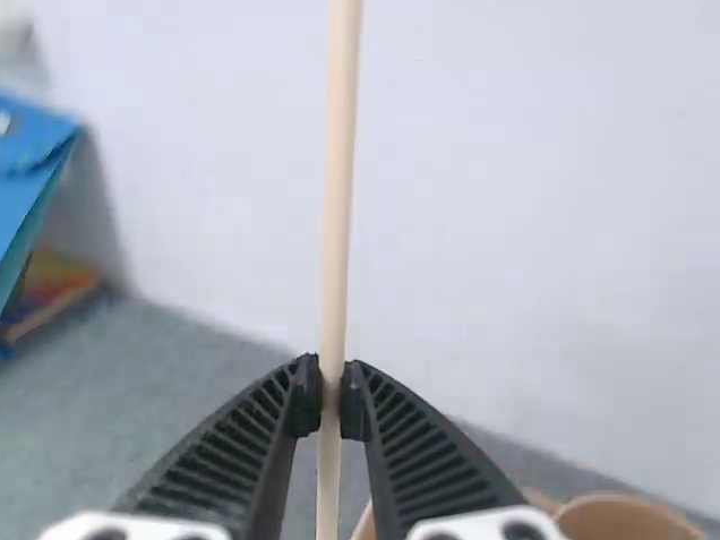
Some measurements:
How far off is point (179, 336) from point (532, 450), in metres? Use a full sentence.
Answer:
The actual distance between point (532, 450) and point (179, 336) is close to 0.347 m.
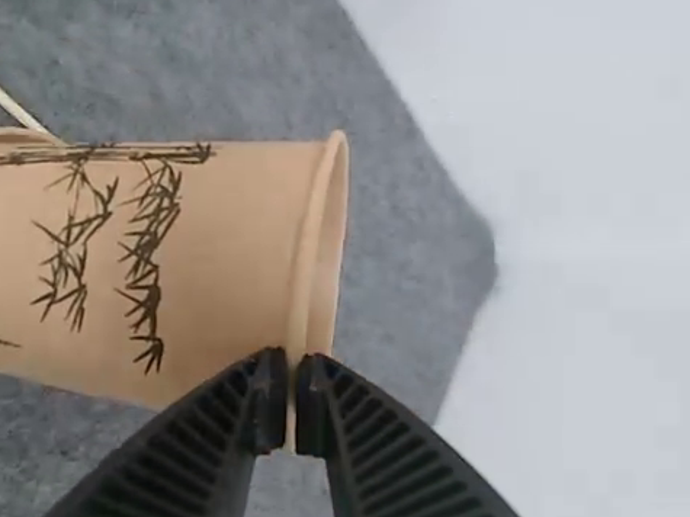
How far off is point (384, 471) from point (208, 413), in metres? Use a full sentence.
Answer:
The actual distance between point (208, 413) and point (384, 471) is close to 0.032 m.
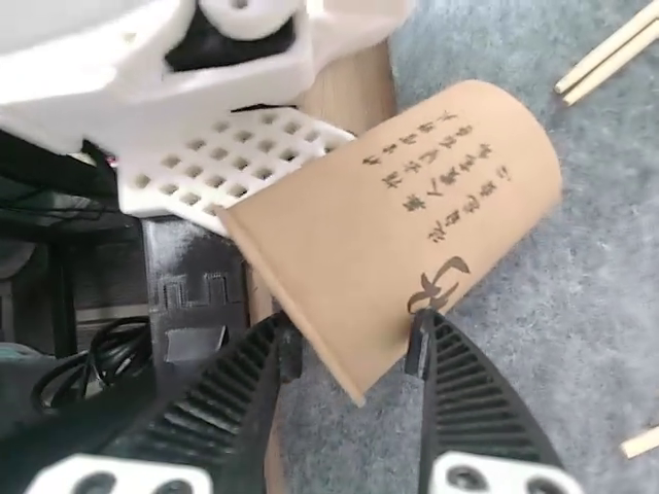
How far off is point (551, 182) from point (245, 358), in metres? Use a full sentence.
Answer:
The actual distance between point (245, 358) and point (551, 182) is close to 0.105 m.
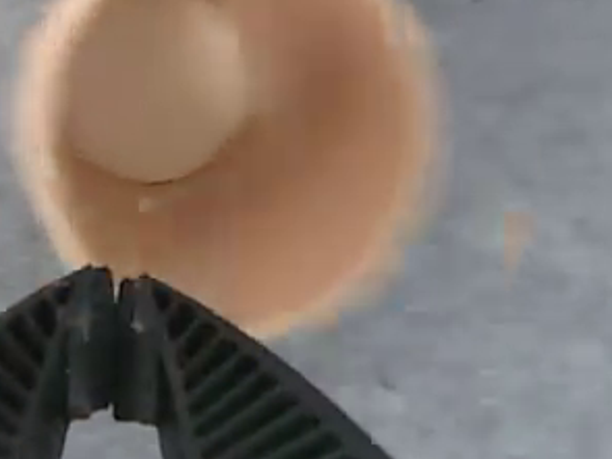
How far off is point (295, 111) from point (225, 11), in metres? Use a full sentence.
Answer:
The actual distance between point (225, 11) and point (295, 111) is close to 0.036 m.
